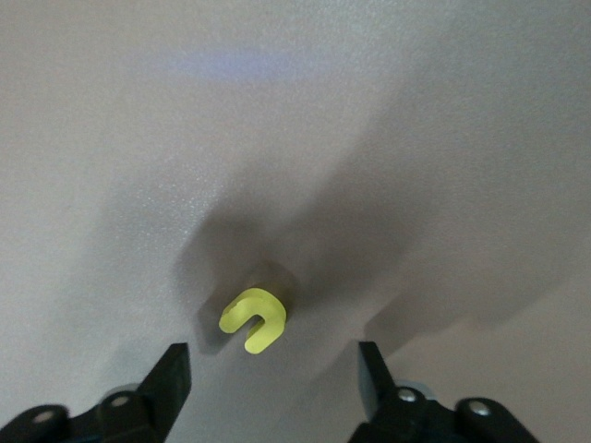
How far off is the yellow letter at [274, 314] from whoever took this picture? Answer: 14.7cm or so.
Give the 3D distance separating the spot at pixel [152, 207] and the yellow letter at [274, 314]. Answer: It's about 6.6cm.
Camera distance of the spot at pixel [514, 202]? Answer: About 13.5cm.
how far away is the spot at pixel [111, 128] from the spot at pixel [514, 202] Answer: Estimated: 15.6cm.
Of the two, the spot at pixel [357, 384] and the spot at pixel [111, 128], which is closest to the camera? Answer: Going with the spot at pixel [111, 128].
What is the distance between the camera and the spot at pixel [22, 295]? Answer: It's roughly 16.1cm from the lens.
what depth is the spot at pixel [263, 334] at Answer: Maybe 15.2cm.
